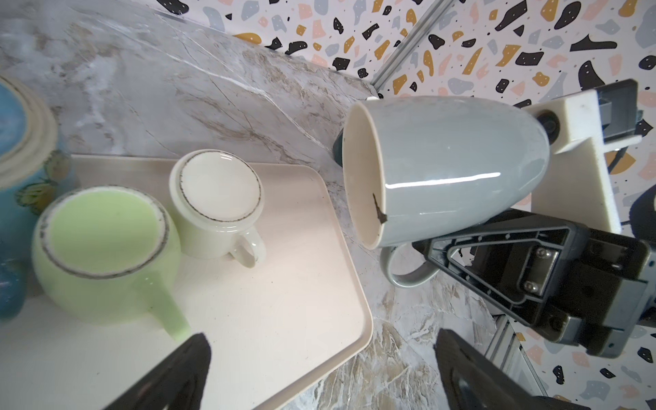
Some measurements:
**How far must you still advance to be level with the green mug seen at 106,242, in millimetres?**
48 mm.

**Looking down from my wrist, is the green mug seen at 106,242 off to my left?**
Yes.

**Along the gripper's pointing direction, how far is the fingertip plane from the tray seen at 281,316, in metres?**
0.130 m.

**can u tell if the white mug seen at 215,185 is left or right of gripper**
Left.

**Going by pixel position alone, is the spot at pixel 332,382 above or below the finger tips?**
Below.

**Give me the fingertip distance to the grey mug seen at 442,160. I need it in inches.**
3.6 in.

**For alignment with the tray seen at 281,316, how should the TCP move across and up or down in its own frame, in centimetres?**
Left: 5.1 cm and down: 13.8 cm.

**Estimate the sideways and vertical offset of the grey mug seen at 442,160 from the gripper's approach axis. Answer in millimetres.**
Right: 55 mm and up: 61 mm.

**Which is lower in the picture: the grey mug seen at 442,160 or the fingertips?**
The fingertips.

